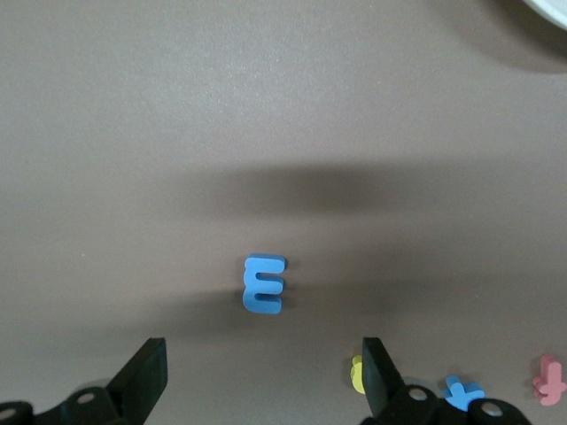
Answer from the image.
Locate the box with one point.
no box in this image

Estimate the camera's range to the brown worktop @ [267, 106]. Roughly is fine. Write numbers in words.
seven inches

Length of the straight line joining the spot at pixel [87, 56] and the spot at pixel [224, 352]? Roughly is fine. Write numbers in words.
eight inches

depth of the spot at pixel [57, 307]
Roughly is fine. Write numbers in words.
nine inches

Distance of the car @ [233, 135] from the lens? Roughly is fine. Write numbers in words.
not found

